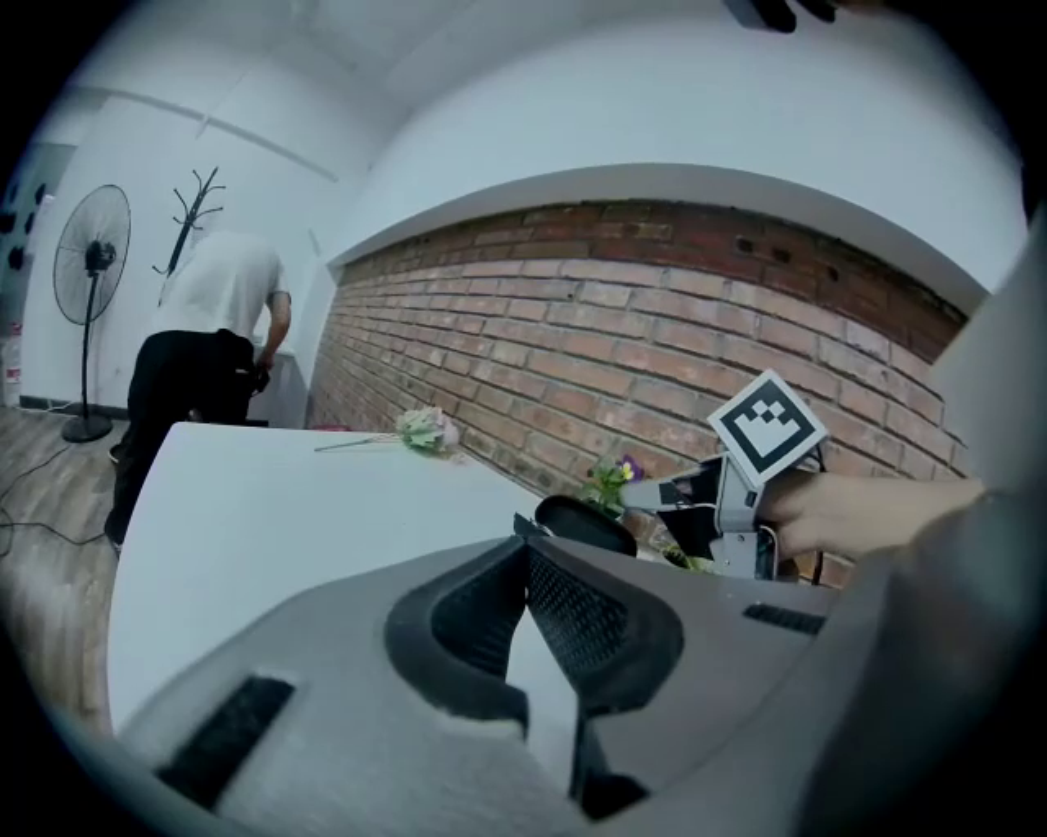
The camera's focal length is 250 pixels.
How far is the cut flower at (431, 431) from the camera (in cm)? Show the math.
Physical size ≈ 13.9 cm
Edges: (396, 431), (457, 431)
Apparent size = 457 - 396 = 61 px
Distance from the camera = focal length · physical size / apparent size = 250 · 13.9 / 61 = 57.0 cm
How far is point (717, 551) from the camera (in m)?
0.16
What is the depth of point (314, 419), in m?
1.46
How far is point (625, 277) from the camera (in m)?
0.46
